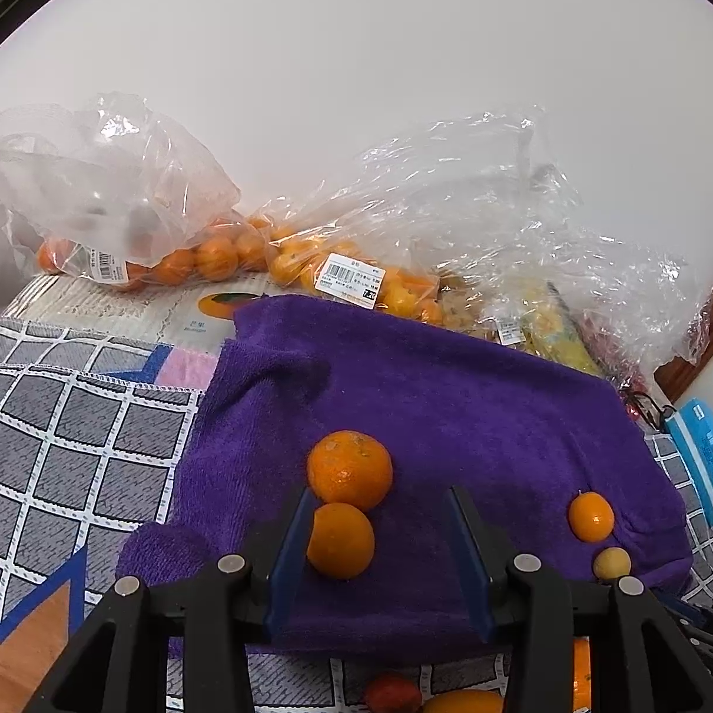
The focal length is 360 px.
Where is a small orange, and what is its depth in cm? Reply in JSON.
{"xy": [347, 467], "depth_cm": 16.3}
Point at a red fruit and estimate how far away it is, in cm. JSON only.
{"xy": [392, 696], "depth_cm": 10.9}
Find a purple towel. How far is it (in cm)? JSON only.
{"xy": [523, 430], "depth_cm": 27.2}
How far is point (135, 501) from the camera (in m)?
0.14
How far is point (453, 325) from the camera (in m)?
0.32
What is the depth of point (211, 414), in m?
0.16
